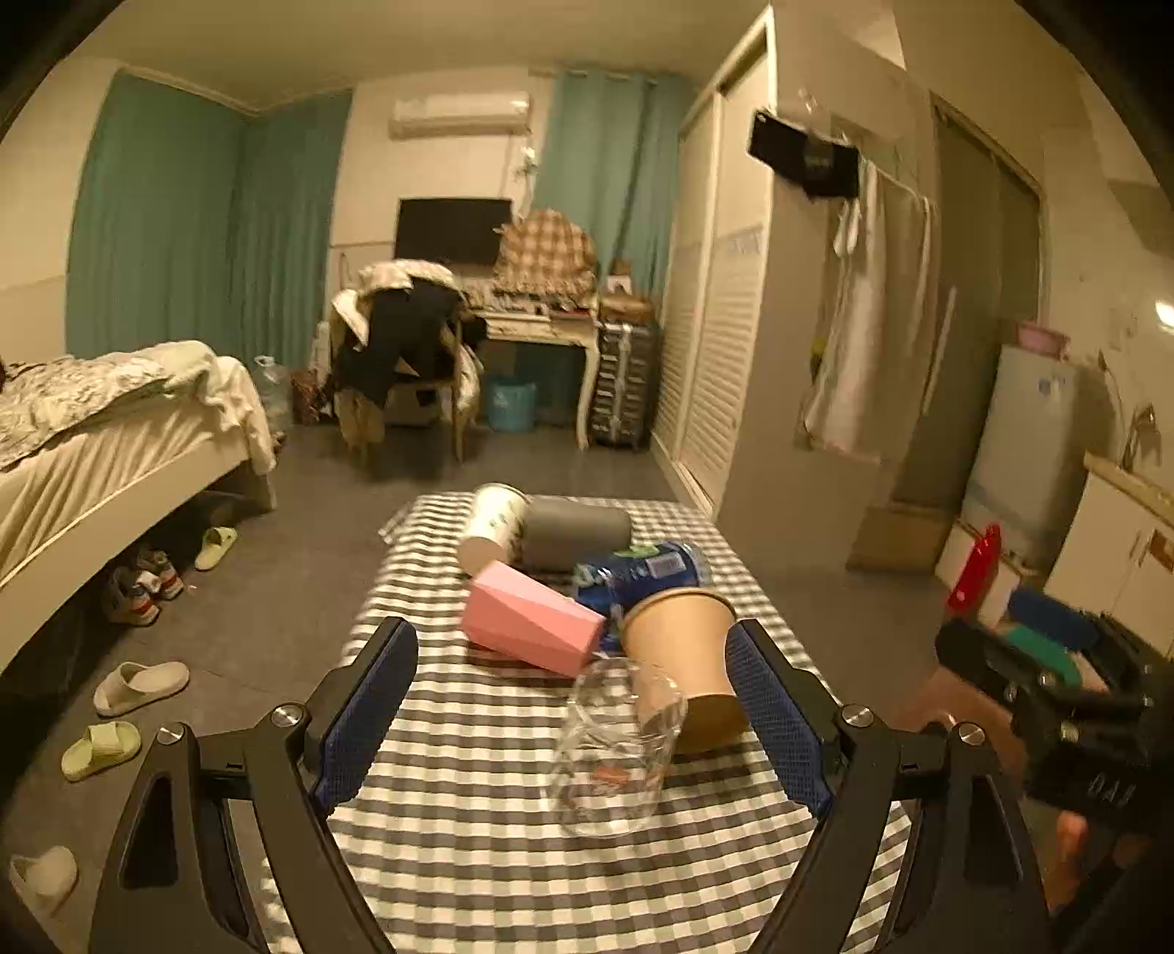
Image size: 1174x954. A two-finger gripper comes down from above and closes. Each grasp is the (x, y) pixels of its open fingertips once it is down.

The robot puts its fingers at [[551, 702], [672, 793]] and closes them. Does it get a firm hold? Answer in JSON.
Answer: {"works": true}

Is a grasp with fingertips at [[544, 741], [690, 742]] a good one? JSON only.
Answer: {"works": true}

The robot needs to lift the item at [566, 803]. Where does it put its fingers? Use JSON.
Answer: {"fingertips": [[547, 715], [691, 754]]}

